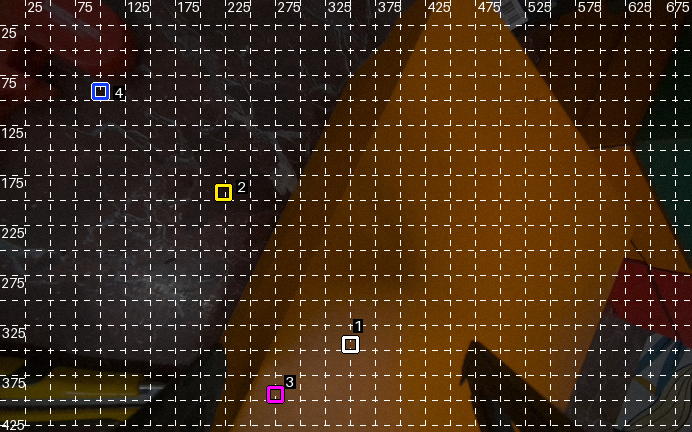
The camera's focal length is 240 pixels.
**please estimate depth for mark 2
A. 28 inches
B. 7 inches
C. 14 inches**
B

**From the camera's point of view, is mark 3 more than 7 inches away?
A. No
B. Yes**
A

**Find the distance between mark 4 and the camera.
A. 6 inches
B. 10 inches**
A

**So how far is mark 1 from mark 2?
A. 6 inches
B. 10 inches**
A

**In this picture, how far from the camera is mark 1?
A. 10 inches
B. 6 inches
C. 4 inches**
C

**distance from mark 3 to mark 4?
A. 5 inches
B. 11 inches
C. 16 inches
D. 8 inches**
D

